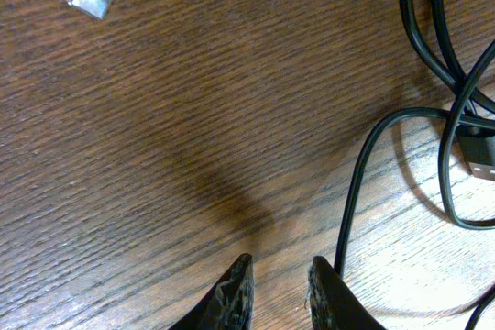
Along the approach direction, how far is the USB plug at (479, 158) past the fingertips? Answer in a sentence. The USB plug at (479, 158) lies ahead of the gripper tips, along the gripper axis, by 38 mm.
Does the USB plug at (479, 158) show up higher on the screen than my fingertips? Yep.
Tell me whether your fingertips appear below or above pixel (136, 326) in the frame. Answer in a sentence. In the frame, the fingertips are above pixel (136, 326).
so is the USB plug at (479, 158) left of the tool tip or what nope
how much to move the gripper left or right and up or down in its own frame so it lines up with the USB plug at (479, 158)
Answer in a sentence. The alignment correction needed for the USB plug at (479, 158) in the tool frame is 78 mm right and 22 mm up.
